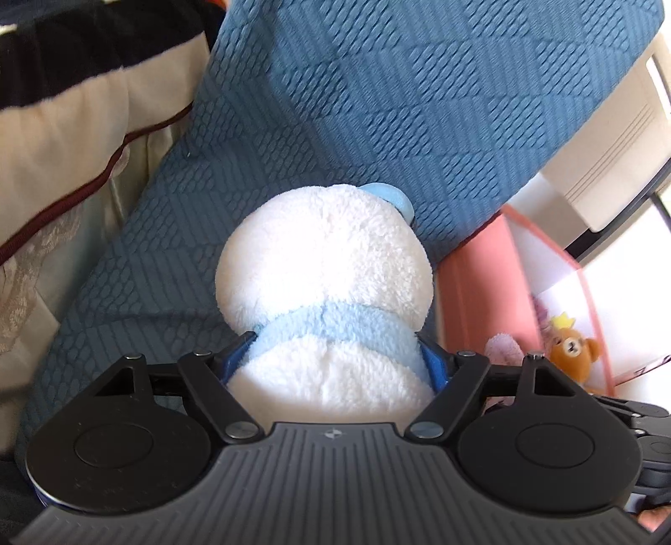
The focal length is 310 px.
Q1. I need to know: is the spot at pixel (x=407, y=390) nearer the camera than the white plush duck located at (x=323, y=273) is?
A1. yes

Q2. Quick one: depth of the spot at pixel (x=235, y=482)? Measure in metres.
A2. ~0.044 metres

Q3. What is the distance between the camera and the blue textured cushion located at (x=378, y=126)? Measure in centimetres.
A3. ~26.7 centimetres

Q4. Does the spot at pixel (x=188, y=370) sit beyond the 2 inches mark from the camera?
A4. yes

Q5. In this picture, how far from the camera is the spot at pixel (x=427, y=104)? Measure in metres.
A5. ~0.242 metres

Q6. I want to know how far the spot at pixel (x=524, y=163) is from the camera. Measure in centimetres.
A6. ~25.9 centimetres

